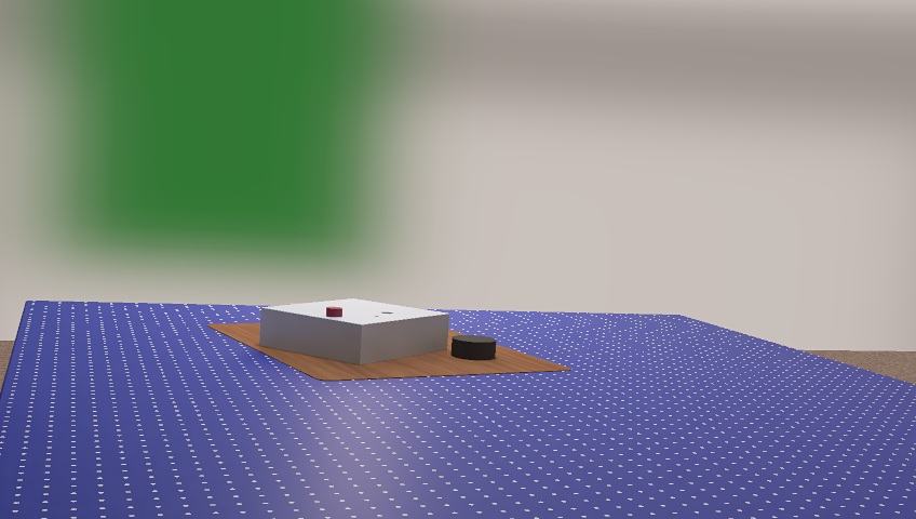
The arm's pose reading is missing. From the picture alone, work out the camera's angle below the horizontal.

approximately 5°

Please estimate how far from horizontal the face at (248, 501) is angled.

approximately 0°

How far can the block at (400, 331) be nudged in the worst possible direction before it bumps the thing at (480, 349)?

approximately 1.7 cm

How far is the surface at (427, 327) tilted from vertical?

approximately 0°

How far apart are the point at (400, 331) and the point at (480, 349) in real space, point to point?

approximately 8.2 cm

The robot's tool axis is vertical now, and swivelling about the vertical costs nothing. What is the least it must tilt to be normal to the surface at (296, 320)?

approximately 90°

